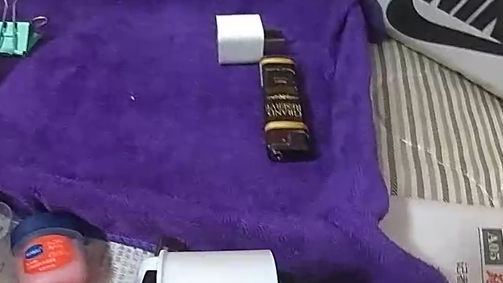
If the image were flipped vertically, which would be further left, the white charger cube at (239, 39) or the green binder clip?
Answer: the green binder clip
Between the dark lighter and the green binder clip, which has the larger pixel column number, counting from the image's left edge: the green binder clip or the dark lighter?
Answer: the dark lighter
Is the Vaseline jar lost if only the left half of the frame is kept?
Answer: no
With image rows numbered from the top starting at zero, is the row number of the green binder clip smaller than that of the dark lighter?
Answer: yes
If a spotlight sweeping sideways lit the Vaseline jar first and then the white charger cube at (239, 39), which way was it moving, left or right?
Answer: right
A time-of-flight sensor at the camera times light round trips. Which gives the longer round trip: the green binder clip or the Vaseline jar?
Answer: the green binder clip
